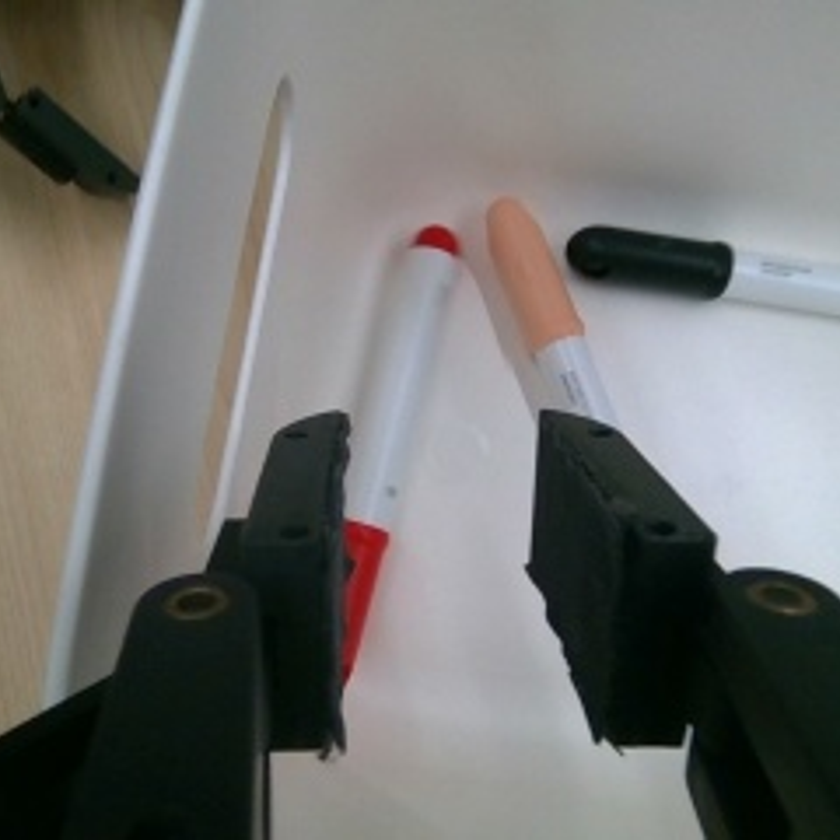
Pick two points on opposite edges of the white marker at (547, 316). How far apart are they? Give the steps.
Real span ≈ 1.6 cm
Endpoints: (519, 328), (570, 307)
Apparent span = √((570 − 519)² + (328 − 307)²) = 55 px
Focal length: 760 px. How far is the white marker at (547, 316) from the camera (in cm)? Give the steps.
Distance = focal length × real span / apparent span = 760 × 1.6 / 55 = 22.1 cm
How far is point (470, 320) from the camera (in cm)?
23.1
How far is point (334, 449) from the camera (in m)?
0.100
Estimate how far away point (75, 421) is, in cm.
22.3
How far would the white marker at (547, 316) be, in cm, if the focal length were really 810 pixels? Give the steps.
Distance = focal length × real span / apparent span = 810 × 1.6 / 55 = 23.6 cm
